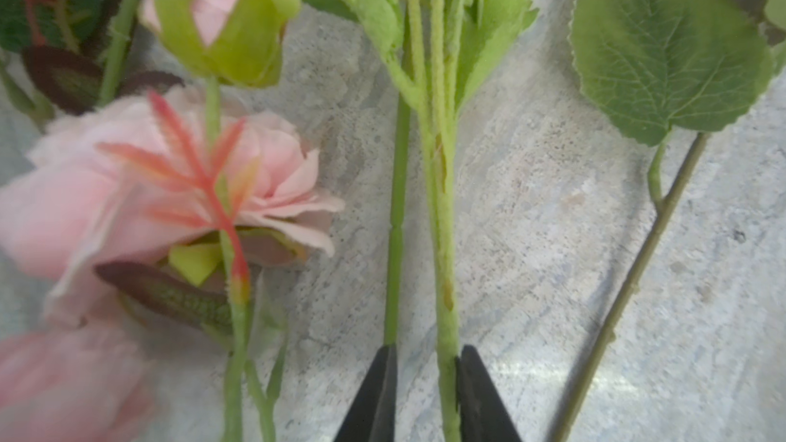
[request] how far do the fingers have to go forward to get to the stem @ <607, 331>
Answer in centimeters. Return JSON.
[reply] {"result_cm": 2}
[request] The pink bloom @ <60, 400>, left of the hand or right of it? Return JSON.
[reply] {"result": "left"}
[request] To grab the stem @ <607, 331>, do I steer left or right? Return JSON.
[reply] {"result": "right"}
